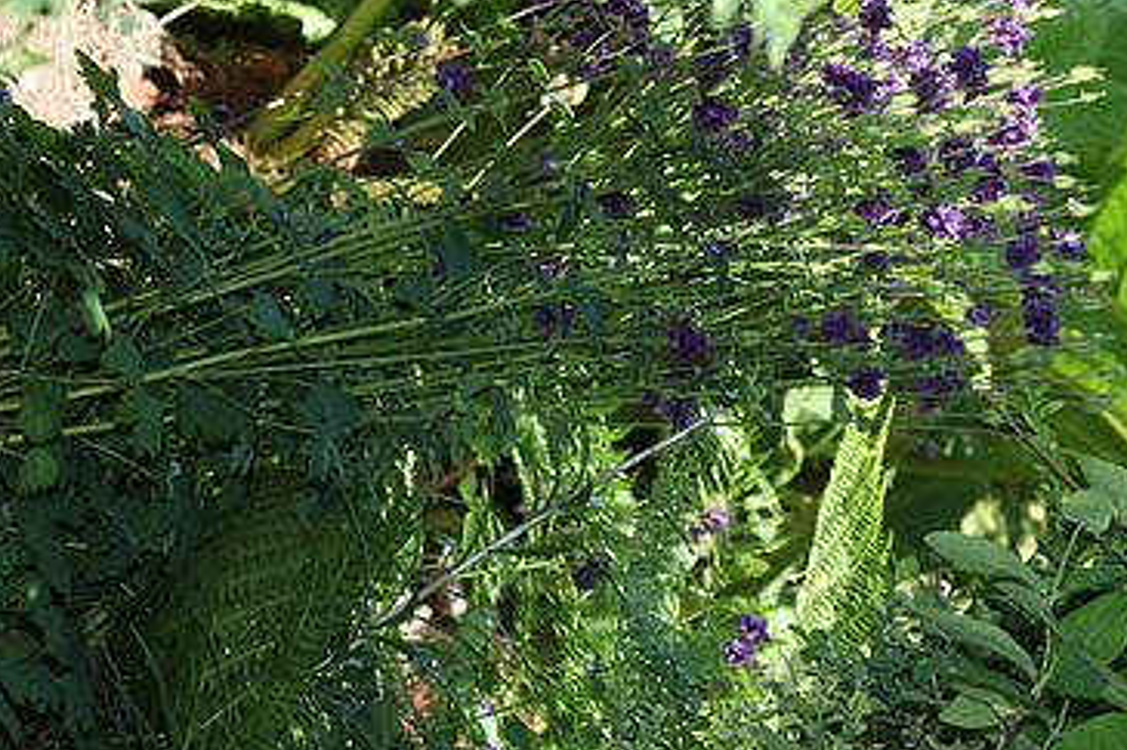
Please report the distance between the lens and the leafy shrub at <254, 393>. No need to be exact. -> roughly 7 ft
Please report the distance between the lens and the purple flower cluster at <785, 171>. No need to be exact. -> roughly 8 ft
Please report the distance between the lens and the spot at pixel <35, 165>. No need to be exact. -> roughly 7 ft
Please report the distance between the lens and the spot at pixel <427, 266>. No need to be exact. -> roughly 8 ft
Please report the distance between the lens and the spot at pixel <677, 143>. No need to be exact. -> roughly 8 ft
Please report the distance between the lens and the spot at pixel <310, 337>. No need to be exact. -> roughly 7 ft
